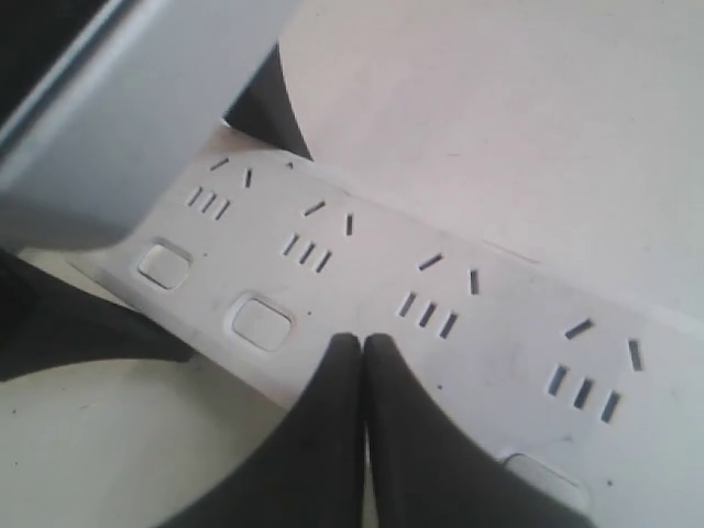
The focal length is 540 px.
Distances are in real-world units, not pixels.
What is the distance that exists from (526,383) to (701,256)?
3.24 inches

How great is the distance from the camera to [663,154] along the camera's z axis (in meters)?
0.185

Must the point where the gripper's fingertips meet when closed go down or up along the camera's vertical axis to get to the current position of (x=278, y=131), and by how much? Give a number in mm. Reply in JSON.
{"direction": "up", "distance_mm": 65}

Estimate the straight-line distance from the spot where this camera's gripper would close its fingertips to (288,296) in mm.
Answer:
35

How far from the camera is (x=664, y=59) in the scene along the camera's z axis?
0.205 meters

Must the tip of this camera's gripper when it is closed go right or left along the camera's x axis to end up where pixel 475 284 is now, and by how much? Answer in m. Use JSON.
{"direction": "right", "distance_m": 0.033}

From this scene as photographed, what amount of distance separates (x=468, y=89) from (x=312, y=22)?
0.085 m

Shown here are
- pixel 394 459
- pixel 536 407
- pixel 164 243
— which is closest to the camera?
pixel 394 459

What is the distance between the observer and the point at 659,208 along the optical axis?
0.578ft

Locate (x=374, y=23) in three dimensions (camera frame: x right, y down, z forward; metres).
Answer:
(0.011, -0.097, 0.245)

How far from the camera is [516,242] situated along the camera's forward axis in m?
0.180

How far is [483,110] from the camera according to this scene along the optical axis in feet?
0.687

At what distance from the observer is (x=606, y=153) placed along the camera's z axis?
190 mm

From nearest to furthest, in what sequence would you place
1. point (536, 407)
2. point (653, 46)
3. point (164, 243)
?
1. point (536, 407)
2. point (164, 243)
3. point (653, 46)

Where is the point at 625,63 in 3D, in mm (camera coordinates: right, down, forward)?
(104, -67, 208)

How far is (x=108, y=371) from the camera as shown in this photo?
0.185 metres

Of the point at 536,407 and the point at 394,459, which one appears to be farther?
the point at 536,407

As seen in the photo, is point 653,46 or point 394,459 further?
point 653,46

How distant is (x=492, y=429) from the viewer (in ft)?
0.398

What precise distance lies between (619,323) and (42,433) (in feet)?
0.581

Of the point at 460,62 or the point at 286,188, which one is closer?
the point at 286,188

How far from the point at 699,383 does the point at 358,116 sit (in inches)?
5.86

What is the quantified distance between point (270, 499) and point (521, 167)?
15.8 cm

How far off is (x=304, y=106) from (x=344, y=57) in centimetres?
3.0

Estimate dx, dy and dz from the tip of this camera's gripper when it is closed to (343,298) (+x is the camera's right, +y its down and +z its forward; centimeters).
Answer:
(-0.1, -1.6, 2.4)

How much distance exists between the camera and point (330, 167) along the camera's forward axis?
0.210 m

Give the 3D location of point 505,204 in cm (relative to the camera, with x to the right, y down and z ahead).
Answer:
(5.3, -1.2, 18.8)
